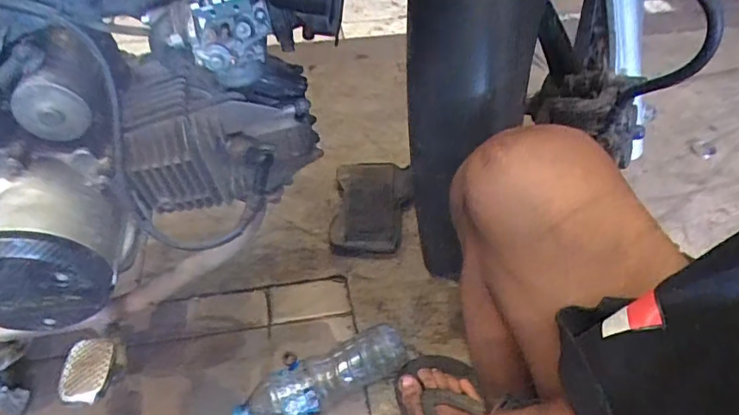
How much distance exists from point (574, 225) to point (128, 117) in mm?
417

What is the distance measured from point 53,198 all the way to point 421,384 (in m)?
0.474

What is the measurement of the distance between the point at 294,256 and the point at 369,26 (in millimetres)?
1106

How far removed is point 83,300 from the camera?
464 millimetres

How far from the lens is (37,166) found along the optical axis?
0.467 metres

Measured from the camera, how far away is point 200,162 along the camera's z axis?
511mm

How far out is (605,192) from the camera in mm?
296

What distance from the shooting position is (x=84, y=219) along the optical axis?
45.8cm

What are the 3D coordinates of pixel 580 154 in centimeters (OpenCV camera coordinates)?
(12.1, -3.0, 29.9)

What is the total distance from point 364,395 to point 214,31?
1.679ft

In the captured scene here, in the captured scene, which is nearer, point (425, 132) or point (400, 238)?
point (425, 132)

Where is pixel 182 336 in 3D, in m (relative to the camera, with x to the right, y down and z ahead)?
(-0.282, 0.194, 0.783)

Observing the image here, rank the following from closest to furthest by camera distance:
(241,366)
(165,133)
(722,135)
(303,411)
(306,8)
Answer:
1. (306,8)
2. (165,133)
3. (303,411)
4. (241,366)
5. (722,135)

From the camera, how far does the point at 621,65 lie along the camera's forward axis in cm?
52.7

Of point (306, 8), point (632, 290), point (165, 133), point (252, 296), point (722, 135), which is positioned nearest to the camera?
point (632, 290)

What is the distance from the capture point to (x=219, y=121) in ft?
1.681

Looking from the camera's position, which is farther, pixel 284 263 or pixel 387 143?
pixel 387 143

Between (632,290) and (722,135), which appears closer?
(632,290)

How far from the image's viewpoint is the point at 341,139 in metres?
1.111

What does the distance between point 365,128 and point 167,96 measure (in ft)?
2.182

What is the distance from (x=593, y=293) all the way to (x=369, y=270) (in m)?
0.585

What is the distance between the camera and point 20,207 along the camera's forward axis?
0.435m

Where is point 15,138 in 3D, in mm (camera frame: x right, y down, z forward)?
(-317, -62, 467)
